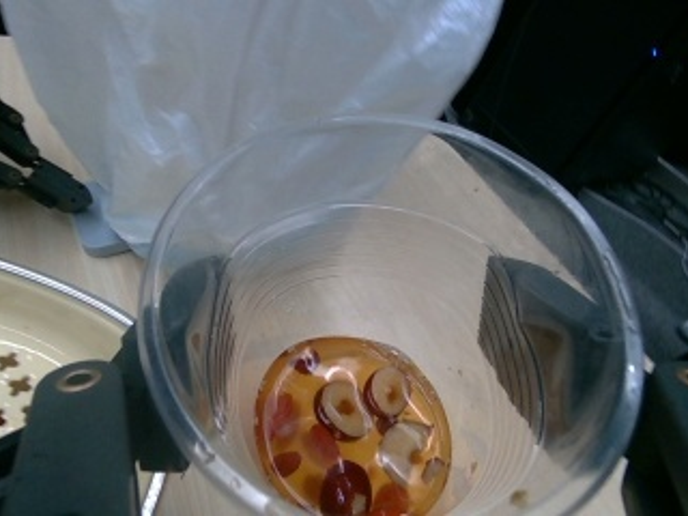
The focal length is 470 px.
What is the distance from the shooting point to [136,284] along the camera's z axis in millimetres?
306

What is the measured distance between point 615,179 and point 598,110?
1.650ft

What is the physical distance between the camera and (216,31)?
17.7cm

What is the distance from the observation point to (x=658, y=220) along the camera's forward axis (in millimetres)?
1904

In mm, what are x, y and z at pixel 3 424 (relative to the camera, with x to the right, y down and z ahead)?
(-109, 53, 142)

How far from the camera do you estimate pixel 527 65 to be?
61.46 inches

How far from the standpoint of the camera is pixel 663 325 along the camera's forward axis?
4.845ft

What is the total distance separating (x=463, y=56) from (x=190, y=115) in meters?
0.129

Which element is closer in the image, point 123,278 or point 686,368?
point 686,368

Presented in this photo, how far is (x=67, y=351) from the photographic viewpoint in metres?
0.164

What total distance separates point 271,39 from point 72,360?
145 mm

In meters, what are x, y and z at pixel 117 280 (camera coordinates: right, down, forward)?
(-0.152, 0.015, 0.304)

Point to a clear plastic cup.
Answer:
(388, 267)

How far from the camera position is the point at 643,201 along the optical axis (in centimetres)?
197.0

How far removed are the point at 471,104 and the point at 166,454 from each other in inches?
71.76

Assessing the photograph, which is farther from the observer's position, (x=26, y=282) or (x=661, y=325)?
(x=661, y=325)

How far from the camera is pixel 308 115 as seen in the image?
0.218 metres

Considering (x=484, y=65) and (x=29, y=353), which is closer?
(x=29, y=353)
